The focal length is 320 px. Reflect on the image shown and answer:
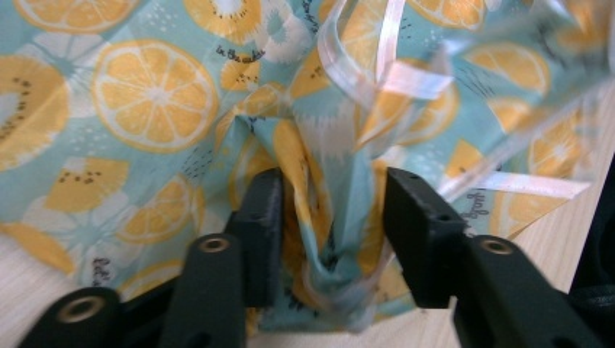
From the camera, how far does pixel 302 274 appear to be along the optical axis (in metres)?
0.095

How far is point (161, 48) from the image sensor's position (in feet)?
0.489

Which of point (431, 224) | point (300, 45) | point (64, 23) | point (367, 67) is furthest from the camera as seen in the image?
point (300, 45)

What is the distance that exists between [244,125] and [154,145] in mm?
53

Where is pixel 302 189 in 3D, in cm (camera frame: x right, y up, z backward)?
(-0.2, -0.5, -9.7)

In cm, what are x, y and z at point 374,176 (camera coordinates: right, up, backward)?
(2.1, -0.1, -10.0)

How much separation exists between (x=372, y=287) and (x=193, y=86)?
0.122 metres

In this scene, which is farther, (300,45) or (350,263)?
(300,45)

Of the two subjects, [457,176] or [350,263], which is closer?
[350,263]

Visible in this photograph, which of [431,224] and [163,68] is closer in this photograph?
[431,224]

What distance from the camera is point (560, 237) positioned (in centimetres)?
20.4

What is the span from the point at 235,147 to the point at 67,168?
73mm

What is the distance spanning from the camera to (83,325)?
0.051 metres

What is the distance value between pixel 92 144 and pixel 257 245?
0.105m

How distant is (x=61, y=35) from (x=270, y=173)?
119mm

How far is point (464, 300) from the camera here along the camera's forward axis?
69 mm

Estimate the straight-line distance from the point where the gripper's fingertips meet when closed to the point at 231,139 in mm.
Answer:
45

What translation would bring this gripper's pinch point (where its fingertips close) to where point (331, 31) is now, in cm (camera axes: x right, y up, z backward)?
(-0.1, 6.1, -0.4)

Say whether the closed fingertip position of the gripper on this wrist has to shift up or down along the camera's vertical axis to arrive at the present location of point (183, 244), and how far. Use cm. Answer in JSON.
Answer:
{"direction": "down", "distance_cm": 2.3}

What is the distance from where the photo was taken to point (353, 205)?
9.5cm

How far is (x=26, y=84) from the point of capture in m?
0.130

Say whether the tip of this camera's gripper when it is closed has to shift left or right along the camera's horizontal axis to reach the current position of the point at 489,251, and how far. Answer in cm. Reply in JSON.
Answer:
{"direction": "right", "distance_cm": 2.9}

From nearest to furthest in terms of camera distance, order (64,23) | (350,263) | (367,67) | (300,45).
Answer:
(350,263), (367,67), (64,23), (300,45)

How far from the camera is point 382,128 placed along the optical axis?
0.108m

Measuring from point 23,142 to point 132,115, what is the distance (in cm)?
4.1

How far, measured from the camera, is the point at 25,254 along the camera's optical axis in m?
0.125

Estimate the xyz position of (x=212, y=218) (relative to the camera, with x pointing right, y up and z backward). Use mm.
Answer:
(-39, -18, -127)
